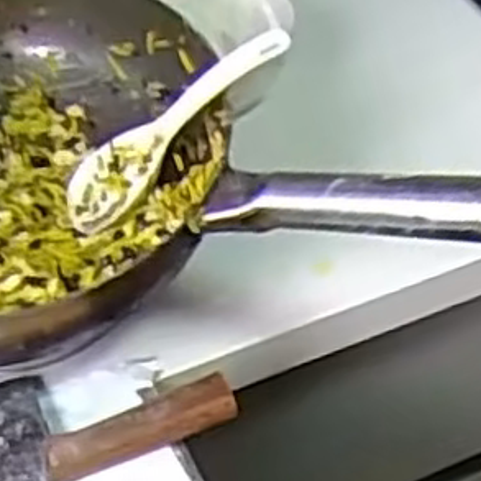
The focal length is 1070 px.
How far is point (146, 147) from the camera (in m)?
0.69
